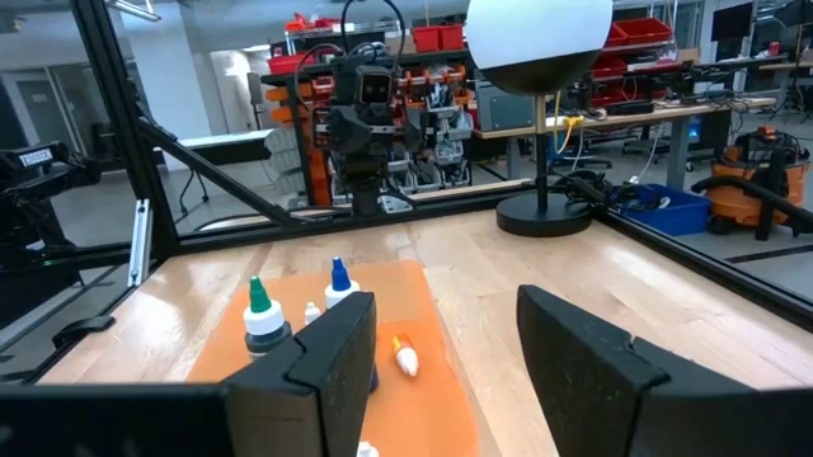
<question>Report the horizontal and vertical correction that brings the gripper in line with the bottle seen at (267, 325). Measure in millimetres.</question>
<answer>left by 121, down by 127</answer>
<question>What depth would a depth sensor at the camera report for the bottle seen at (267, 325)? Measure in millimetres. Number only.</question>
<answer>318</answer>
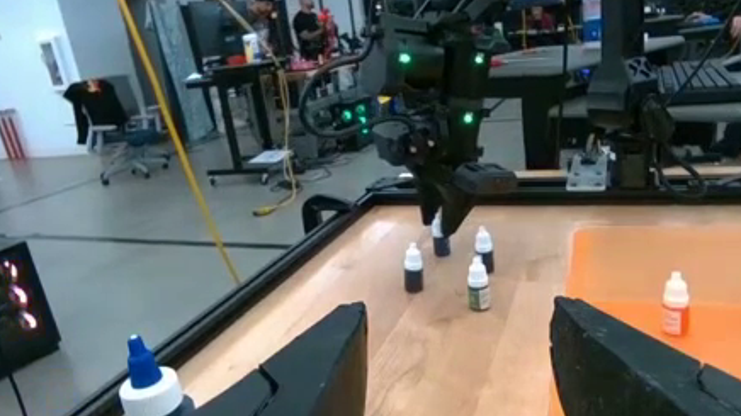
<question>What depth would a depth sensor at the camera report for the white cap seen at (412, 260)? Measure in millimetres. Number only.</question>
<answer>542</answer>
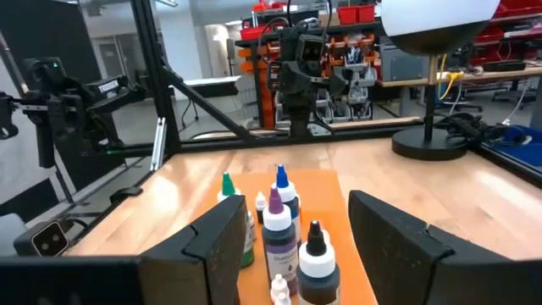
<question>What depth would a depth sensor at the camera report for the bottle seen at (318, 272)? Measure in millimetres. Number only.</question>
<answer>210</answer>
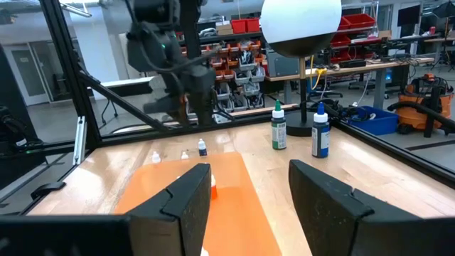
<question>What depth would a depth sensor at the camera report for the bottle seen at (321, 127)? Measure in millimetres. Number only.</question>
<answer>478</answer>
